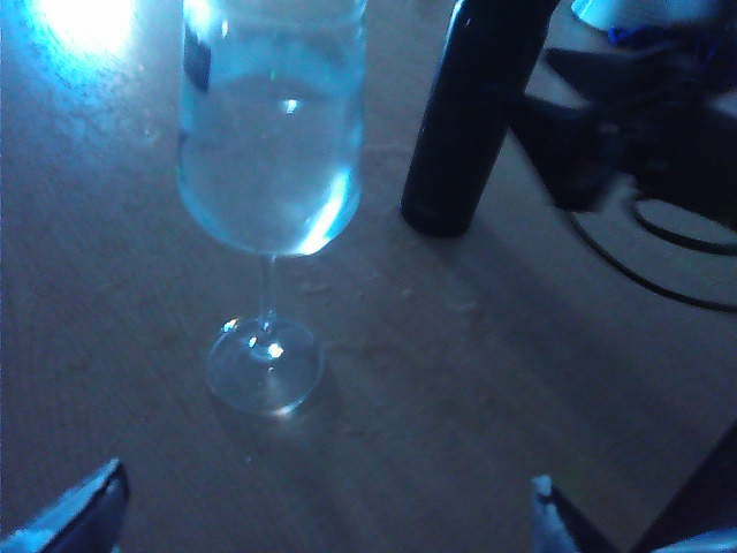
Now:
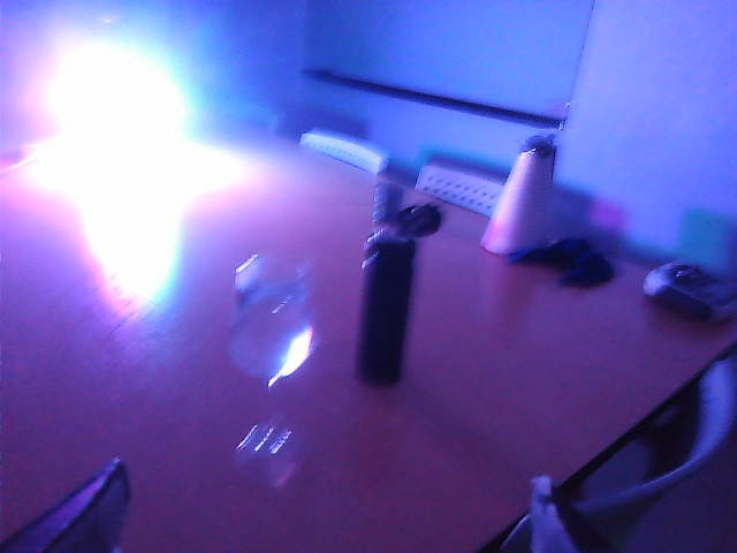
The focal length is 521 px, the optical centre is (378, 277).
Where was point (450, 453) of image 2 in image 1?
[557, 366]
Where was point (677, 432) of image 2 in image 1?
out of view
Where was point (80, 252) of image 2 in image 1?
out of view
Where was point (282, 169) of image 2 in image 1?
out of view
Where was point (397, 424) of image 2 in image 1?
[470, 309]
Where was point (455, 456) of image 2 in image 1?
[565, 372]
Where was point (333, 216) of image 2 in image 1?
out of view
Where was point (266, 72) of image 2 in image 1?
out of view
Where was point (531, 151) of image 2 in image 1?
out of view
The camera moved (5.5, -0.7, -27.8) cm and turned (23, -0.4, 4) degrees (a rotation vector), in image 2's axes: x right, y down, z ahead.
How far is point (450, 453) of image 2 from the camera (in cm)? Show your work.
In image 1: (557, 366)
Lens distortion: small
Corrected for the turn = (557, 366) rotated by (-23, 0.4, -4) degrees = (606, 595)
Parallax in x = 606 - 450 = 156 px
Pixels from centre = 606 - 378 = 228 px
Depth = (focal length * move right - pixels from centre * move ahead) / parallax = (521 * 5.5 - 228 * (-27.8)) / 156 = (2865.5 - (-6338.4)) / 156 = 9203.9 / 156 = 59.0 cm
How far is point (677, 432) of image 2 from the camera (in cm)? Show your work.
In image 1: out of view, so can't triangulate
Depth by eye: about 67.5 cm
